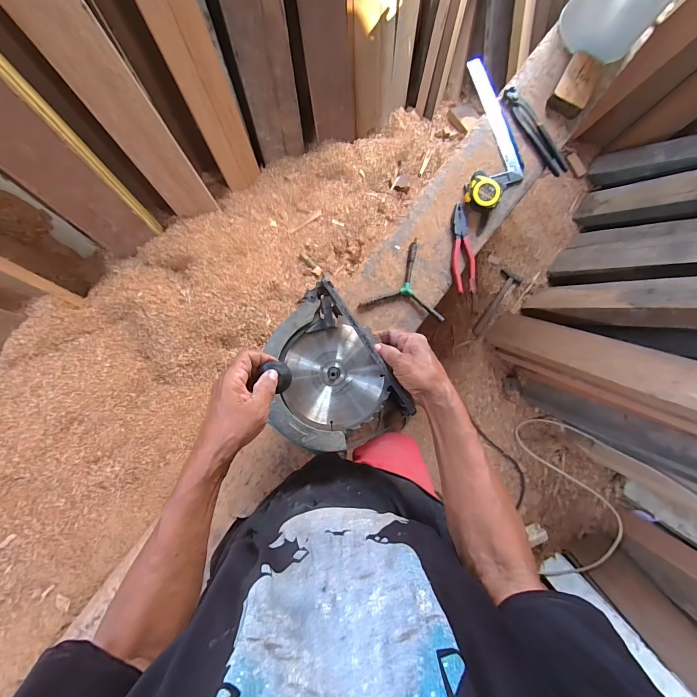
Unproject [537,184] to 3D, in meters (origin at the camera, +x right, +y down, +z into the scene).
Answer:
(0.719, -0.624, 1.310)

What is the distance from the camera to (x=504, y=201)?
2.454 feet

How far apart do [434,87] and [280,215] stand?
67.2 centimetres

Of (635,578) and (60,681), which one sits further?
(635,578)

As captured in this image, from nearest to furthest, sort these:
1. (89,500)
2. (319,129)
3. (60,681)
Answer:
(60,681) < (89,500) < (319,129)

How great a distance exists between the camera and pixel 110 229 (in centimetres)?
83.2

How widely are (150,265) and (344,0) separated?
2.524 ft

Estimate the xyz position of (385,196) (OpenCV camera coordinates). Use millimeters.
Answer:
(116, -473, 1073)

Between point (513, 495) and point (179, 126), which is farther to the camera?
point (513, 495)

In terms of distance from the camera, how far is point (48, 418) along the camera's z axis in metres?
0.73

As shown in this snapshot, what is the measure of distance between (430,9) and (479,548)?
1338mm

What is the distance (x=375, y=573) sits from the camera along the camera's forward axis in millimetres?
307

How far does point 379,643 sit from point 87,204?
949 mm

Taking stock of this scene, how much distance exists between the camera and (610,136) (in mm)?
1239

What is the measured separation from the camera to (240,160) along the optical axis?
93.8 centimetres

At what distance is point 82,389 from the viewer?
0.76 m

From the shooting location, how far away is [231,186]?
0.98m

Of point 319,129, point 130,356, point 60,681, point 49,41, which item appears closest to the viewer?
point 60,681

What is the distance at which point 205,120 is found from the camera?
802mm

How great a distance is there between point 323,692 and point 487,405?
1.25 metres

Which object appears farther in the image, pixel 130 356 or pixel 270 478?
pixel 130 356

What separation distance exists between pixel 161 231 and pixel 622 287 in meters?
1.31

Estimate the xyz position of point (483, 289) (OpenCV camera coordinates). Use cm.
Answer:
(52.9, -23.0, 135.2)
